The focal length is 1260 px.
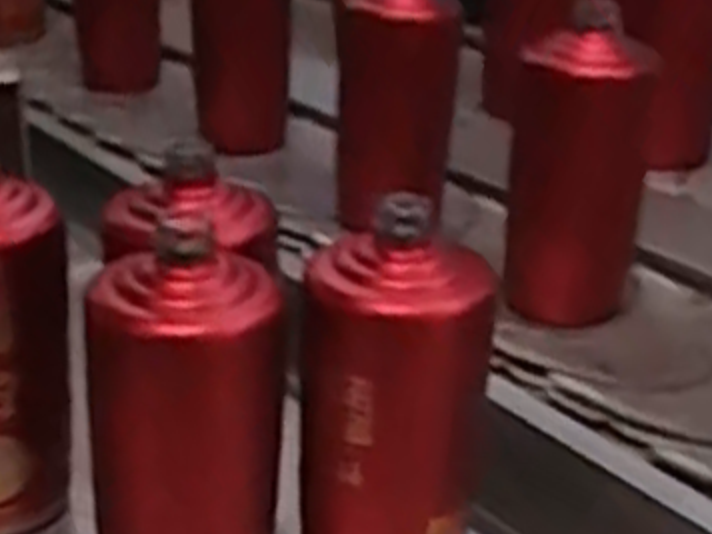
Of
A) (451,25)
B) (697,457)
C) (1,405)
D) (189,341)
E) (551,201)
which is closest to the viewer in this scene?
(189,341)

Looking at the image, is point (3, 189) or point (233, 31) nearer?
point (3, 189)

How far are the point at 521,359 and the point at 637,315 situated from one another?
115mm

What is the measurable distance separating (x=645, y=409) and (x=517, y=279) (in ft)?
0.406

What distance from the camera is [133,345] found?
49.5 centimetres

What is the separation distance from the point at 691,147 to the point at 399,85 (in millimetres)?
291

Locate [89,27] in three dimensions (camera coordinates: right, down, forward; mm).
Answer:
(-243, -219, 1140)

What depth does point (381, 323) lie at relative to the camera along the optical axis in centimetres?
52.0

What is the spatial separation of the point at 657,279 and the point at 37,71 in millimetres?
534

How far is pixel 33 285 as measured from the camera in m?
0.594

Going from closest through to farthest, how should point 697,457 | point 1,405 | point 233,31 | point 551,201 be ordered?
point 1,405, point 697,457, point 551,201, point 233,31

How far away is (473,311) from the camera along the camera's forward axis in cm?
54.1

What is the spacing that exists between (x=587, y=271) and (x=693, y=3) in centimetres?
34.7

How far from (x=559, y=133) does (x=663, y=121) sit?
29.4cm

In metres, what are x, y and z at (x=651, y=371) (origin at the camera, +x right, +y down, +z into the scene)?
(0.173, 0.061, 0.757)

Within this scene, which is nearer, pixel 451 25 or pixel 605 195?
pixel 605 195

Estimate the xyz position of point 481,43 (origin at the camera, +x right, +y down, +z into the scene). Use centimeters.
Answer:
(11.9, -21.4, 122.1)

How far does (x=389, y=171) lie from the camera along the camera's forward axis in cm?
90.8

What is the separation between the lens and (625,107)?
2.550 ft

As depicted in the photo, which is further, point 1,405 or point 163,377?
point 1,405

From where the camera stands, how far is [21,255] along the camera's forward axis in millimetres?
576

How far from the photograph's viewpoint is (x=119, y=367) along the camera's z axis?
50.1cm

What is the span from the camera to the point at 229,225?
58.6cm
